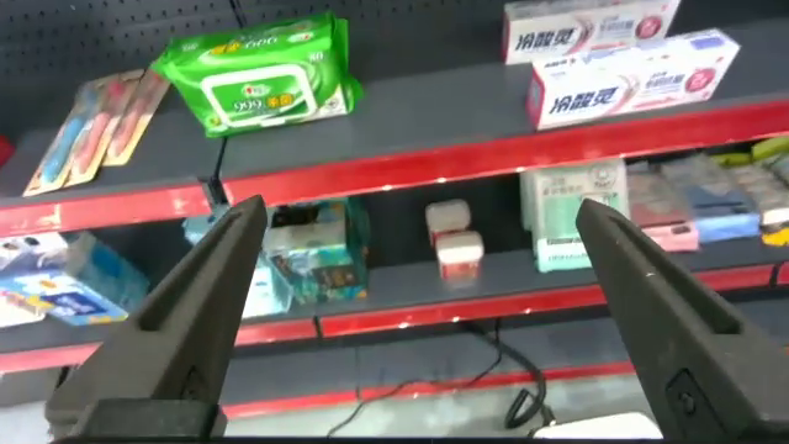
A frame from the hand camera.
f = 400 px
Between the green wipes pack at <259, 78> and the teal box at <64, 271>, the object deeper in the scene is the teal box.
The green wipes pack at <259, 78> is approximately 4.2 inches in width.
Between the teal box at <64, 271> and the green wipes pack at <259, 78>, the distance is 20.6 inches.
Tip to tip, the green wipes pack at <259, 78> measures about 7.3 inches.
